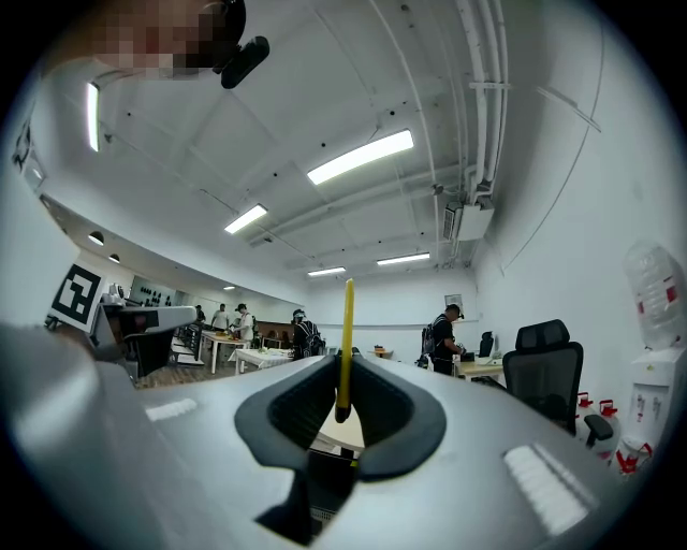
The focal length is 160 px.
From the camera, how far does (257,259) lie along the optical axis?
4.632 metres

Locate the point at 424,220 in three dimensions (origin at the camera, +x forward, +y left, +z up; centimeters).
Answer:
(329.3, -178.8, 119.0)

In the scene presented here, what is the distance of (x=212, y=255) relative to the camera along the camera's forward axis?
11.144 ft

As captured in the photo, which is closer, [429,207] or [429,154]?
[429,154]

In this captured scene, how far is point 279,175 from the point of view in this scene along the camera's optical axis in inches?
101.58

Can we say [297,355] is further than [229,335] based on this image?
No

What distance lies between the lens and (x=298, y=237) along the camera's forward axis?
13.927 ft

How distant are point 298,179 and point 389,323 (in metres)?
4.601

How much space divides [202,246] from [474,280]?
24.308 feet

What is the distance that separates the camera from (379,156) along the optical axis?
1.462 metres

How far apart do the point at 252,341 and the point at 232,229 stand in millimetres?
2824

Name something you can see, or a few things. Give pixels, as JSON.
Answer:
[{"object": "thin yellow utility knife", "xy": [346, 345]}]

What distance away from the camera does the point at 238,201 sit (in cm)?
306.9

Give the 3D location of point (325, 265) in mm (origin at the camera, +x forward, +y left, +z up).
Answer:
(5694, 652, 294)

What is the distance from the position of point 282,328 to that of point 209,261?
4091mm

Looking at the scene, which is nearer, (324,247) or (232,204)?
(232,204)

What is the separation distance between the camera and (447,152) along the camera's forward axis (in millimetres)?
1872

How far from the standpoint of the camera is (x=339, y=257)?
509.3cm
